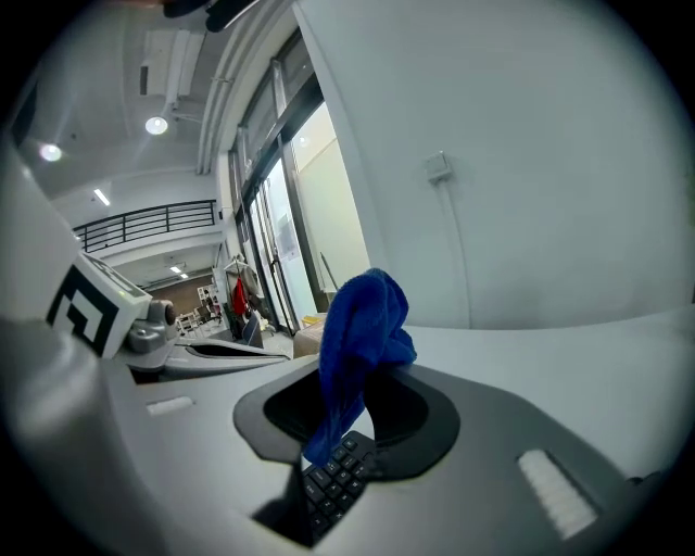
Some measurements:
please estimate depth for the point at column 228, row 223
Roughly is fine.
~326 cm

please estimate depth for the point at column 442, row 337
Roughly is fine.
~41 cm

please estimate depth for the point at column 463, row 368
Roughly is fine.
~27 cm

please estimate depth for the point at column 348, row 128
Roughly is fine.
~62 cm

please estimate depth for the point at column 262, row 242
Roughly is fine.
~240 cm

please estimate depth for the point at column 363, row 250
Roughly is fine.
~115 cm

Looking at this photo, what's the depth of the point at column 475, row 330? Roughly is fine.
~37 cm

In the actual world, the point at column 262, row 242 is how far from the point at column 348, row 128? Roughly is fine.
~227 cm

